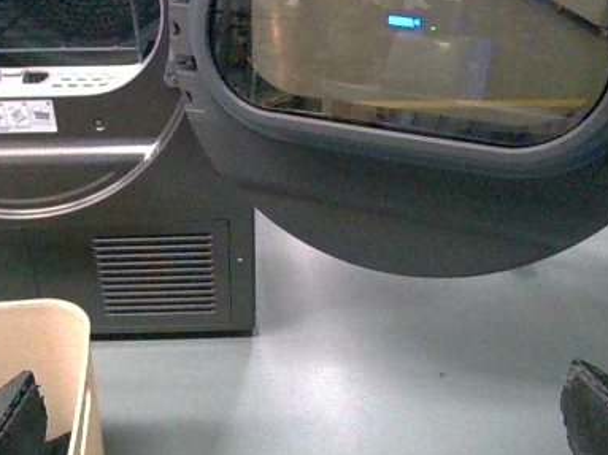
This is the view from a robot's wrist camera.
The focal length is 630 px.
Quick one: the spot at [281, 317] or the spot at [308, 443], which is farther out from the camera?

The more distant is the spot at [281, 317].

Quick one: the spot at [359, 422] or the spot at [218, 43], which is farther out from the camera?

The more distant is the spot at [359, 422].

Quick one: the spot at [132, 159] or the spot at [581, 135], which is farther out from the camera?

The more distant is the spot at [132, 159].

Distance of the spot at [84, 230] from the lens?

The spot at [84, 230] sits about 81.5 cm away.

